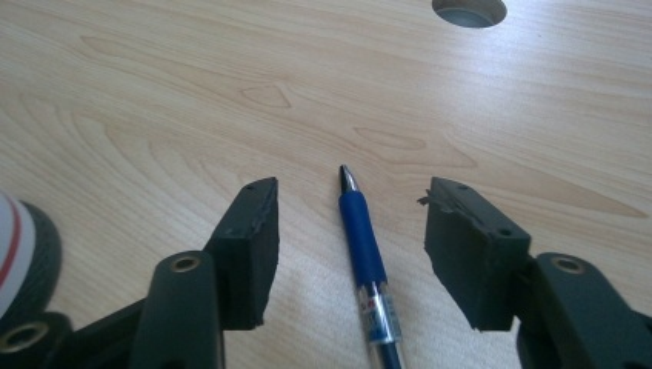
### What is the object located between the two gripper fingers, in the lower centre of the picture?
A blue pen

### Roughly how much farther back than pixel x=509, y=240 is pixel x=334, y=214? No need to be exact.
8 cm

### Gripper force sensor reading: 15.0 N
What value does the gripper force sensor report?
15.0 N

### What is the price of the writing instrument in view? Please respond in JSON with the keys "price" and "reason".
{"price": null, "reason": "The price cannot be determined from the photo."}

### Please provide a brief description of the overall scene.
The photo shows a light wood-grain surface with a blue pen lying on it between two dark gripper fingers. A round hole is visible in the surface near the top right. A partly visible object with white, red and dark areas appears at the left edge.

